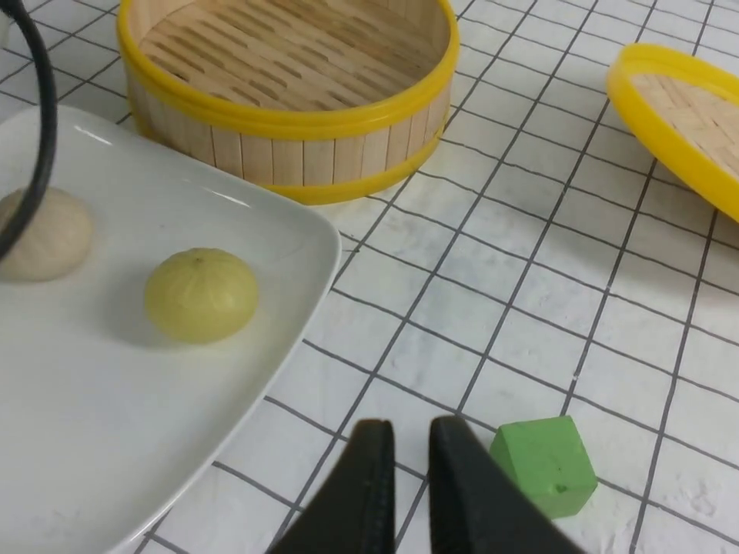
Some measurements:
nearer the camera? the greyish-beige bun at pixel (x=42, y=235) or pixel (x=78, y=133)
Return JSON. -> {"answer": "greyish-beige bun at pixel (x=42, y=235)"}
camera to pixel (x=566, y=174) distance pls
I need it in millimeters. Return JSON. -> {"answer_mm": 491}
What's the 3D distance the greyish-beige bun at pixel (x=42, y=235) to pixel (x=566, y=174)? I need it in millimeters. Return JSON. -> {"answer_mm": 335}
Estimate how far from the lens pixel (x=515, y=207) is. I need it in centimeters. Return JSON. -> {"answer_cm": 46.5}
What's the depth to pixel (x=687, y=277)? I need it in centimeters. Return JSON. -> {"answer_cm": 43.2}
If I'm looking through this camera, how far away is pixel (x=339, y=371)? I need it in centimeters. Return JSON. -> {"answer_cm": 37.0}
